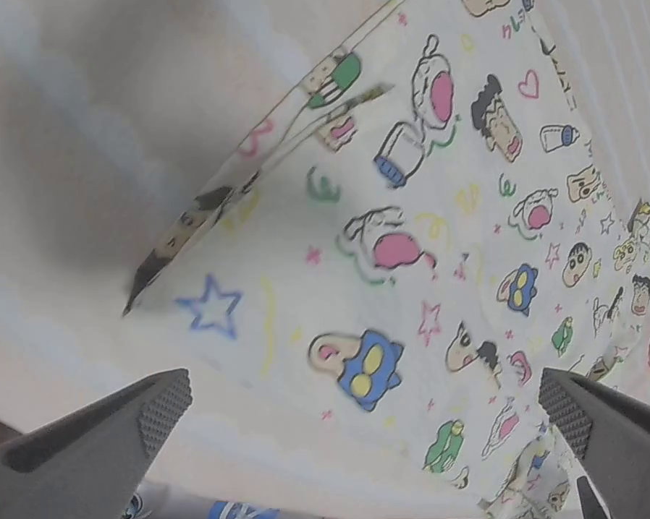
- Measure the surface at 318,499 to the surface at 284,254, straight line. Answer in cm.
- Around 18 cm.
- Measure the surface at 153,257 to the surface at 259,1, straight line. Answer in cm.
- Around 12 cm.
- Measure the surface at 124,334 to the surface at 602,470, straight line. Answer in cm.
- Around 17 cm.
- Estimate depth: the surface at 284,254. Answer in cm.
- Around 16 cm.
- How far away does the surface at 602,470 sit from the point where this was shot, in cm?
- Around 6 cm.
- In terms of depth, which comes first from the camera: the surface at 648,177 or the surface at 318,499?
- The surface at 318,499.
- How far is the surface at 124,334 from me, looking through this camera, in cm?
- Around 15 cm.
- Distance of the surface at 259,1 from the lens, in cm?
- Around 14 cm.
